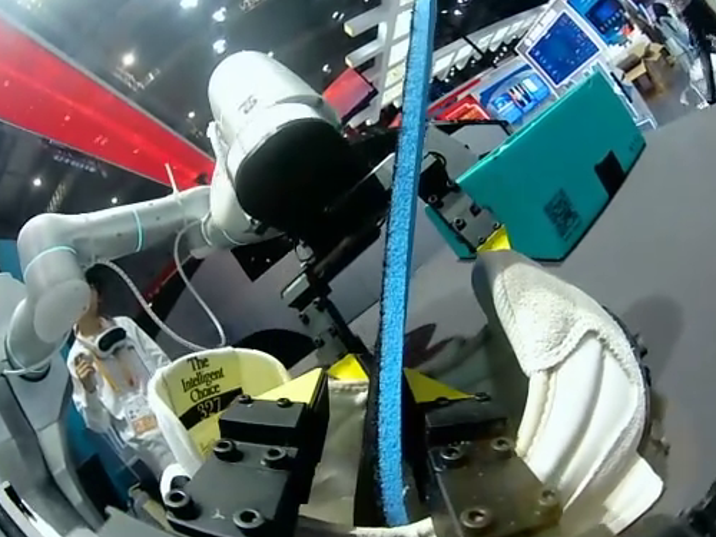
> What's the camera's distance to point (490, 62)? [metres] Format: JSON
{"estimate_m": 5.93}
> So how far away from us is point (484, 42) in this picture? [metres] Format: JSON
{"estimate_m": 5.62}
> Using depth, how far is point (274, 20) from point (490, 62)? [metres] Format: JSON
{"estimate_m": 5.39}
